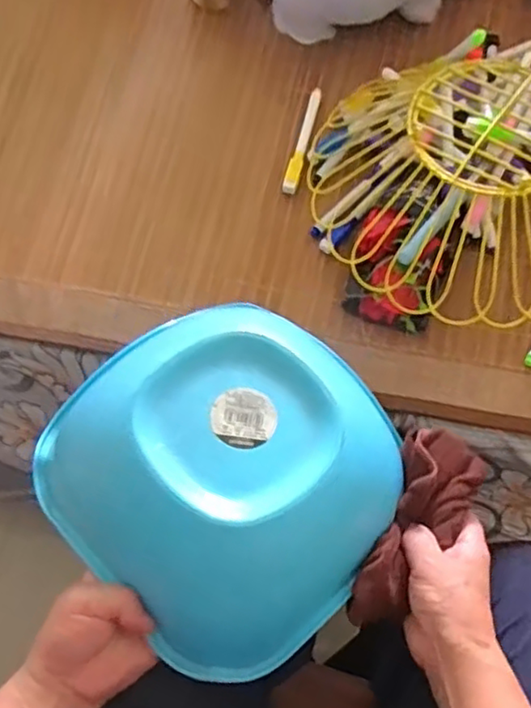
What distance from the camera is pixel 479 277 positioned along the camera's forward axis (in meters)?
0.533

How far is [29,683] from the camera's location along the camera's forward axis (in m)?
0.370

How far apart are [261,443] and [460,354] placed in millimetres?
229

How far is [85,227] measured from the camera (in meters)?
0.622

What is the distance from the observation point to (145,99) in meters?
0.686

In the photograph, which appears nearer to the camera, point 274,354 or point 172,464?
point 172,464

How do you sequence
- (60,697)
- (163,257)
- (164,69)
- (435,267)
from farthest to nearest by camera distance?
1. (164,69)
2. (163,257)
3. (435,267)
4. (60,697)

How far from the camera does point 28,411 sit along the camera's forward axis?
640 millimetres

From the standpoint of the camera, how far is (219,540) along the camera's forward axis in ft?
1.413

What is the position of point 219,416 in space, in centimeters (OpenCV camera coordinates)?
(-3.0, 4.5, 42.0)

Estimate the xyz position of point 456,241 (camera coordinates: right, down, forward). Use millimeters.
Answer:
(156, -83, 541)

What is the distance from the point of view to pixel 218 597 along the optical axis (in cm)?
42.3

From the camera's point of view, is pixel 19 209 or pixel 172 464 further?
pixel 19 209

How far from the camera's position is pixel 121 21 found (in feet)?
2.448

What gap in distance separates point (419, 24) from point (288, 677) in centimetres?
64.4

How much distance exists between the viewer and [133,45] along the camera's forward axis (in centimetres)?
72.7

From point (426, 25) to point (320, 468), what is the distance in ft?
1.690

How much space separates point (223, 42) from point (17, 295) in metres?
0.330

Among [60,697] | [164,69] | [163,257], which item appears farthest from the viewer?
[164,69]

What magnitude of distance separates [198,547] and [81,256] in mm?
308

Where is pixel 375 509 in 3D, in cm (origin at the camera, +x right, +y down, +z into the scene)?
(8.0, 11.5, 43.9)

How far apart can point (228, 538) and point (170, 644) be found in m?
0.086
